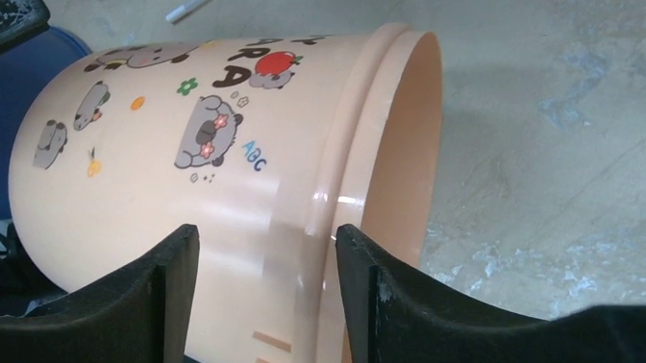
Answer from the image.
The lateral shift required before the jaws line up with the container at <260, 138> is 0.4 cm to the left.
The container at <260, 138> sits 17.5 cm from the camera.
